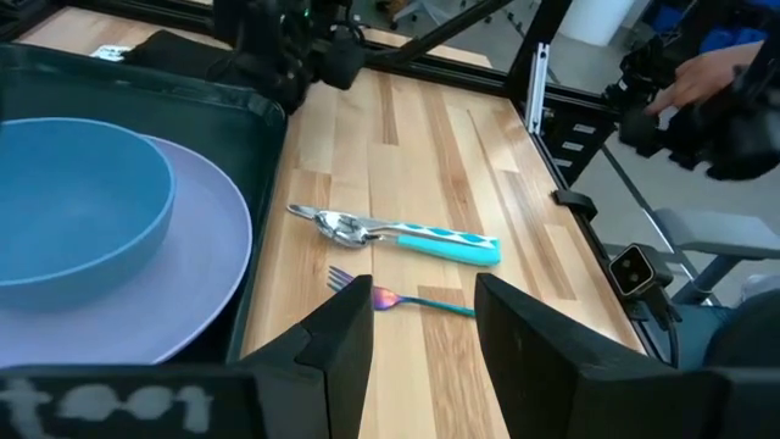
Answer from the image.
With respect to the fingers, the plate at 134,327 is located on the left.
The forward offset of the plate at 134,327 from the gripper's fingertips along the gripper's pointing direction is 5 inches.
